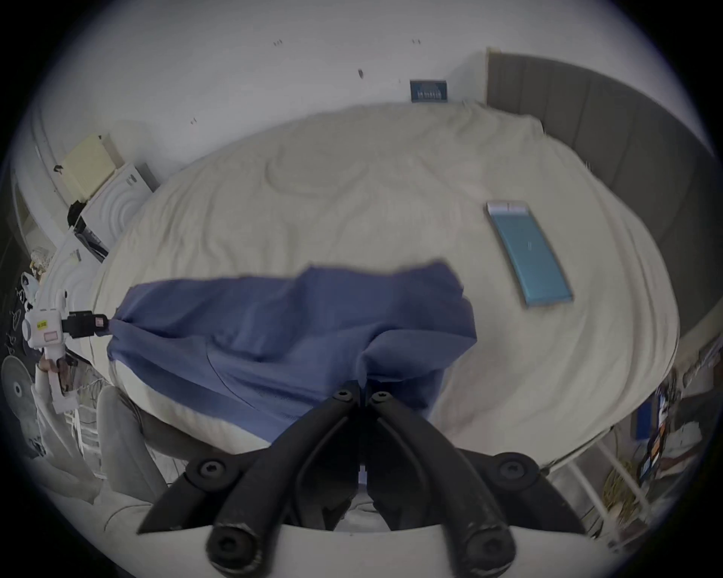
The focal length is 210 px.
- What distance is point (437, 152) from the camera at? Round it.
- About 34 centimeters.
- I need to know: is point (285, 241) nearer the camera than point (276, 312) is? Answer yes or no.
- No.
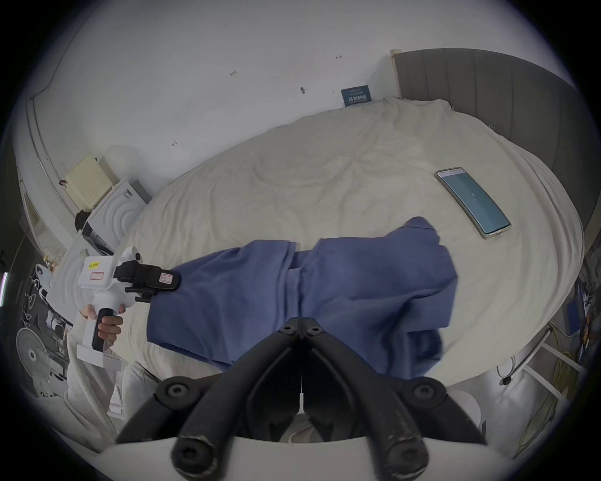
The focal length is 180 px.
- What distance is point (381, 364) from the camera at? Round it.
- About 12 centimeters.
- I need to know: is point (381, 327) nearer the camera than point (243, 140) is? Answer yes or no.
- Yes.
